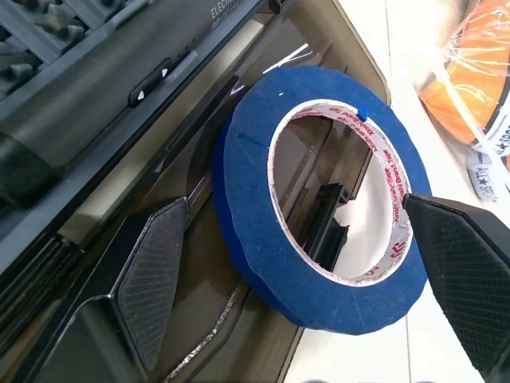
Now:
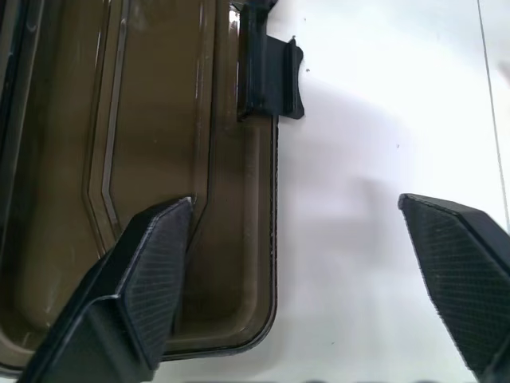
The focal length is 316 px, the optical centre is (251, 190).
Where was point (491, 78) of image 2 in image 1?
[391, 59]
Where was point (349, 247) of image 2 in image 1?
hidden
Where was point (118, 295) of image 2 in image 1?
on the gripper
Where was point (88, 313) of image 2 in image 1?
on the gripper
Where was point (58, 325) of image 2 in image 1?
on the gripper
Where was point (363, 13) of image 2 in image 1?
out of view
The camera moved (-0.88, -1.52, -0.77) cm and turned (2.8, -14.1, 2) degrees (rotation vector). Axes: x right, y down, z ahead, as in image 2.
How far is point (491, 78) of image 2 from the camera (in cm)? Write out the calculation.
In image 1: (391, 59)
Lens distortion: small
Corrected for the turn = (391, 59) rotated by (-2.8, 14.1, -2) degrees = (488, 51)
Shift in y = 51 - 78 = -27 px
Pixels from centre = 51 - 190 = -139 px
Depth = (focal length * move down - pixels from centre * move ahead) / shift = (316 * (-1.52) - (-139) * (-0.77)) / (-27) = (-480.32 - 107.03) / (-27) = -587.35 / (-27) = 21.8 cm
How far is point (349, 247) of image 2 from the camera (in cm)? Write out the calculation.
In image 1: hidden, so can't triangulate
Depth by eye ≈ 13.2 cm
